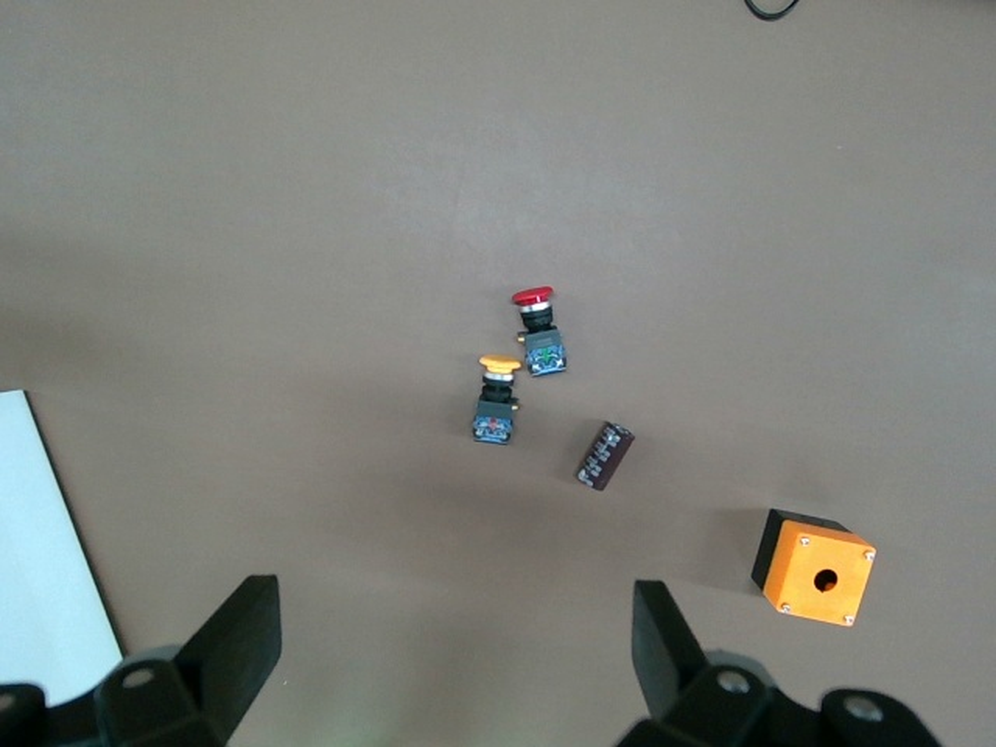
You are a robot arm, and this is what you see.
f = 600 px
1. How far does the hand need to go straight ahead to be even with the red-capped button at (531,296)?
39.5 cm
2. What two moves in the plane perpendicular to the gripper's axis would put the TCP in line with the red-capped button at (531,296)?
4.1 cm right, 8.7 cm up
